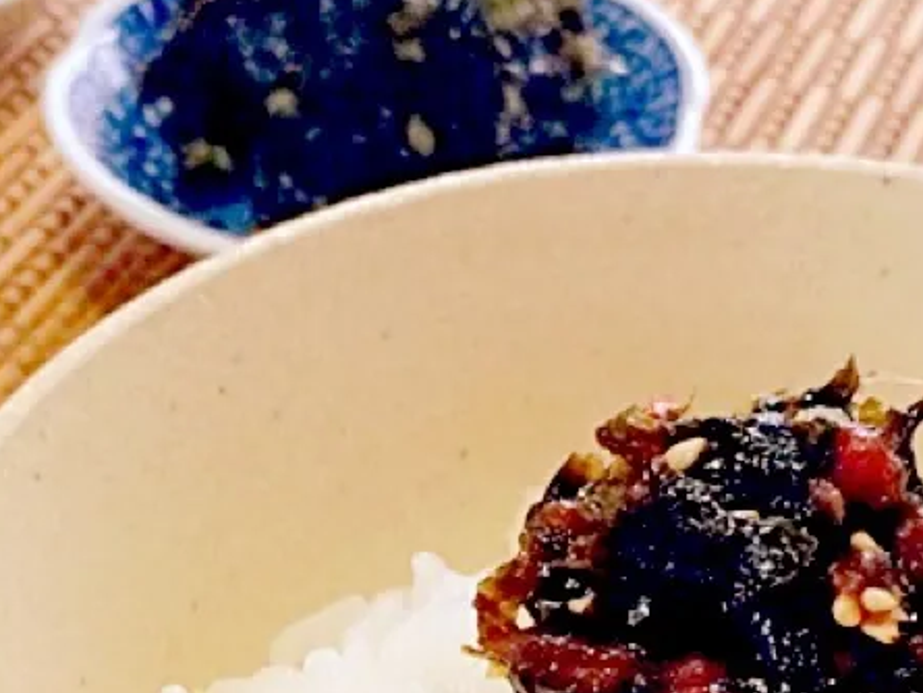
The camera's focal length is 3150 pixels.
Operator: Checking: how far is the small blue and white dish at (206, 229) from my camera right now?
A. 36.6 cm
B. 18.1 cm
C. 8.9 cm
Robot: A.
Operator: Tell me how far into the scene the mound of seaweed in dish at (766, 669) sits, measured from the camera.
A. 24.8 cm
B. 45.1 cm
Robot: A.
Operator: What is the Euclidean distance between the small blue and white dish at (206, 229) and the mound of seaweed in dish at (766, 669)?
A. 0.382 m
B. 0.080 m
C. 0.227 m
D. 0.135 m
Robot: D.
